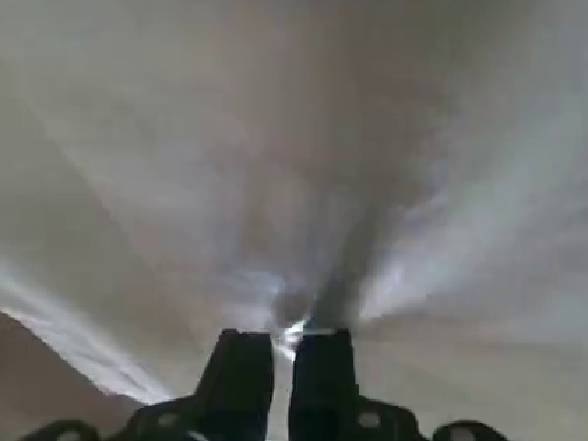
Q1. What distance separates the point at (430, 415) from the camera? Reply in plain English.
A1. Its depth is about 208 mm.

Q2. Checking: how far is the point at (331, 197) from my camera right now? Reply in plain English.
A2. It's roughly 122 mm from the lens.

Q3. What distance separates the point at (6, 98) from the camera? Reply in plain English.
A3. Depth: 120 mm.

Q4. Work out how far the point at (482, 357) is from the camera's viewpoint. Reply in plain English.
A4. That's 164 mm.

